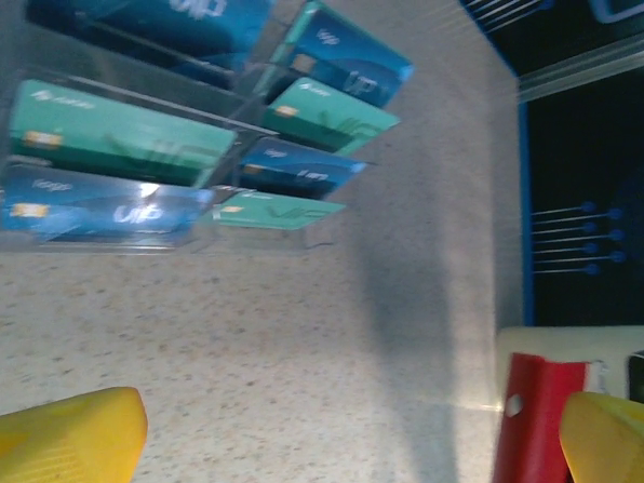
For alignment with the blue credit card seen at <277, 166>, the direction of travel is left.
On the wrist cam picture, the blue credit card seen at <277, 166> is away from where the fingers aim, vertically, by 0.9 cm up.
